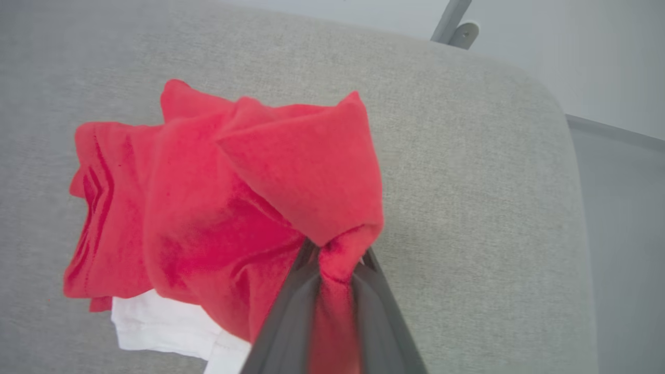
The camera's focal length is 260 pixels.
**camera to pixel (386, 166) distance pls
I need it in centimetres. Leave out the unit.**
22.0

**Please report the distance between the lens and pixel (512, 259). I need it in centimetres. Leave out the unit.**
20.8

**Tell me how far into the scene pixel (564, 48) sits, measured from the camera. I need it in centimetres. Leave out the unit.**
46.9

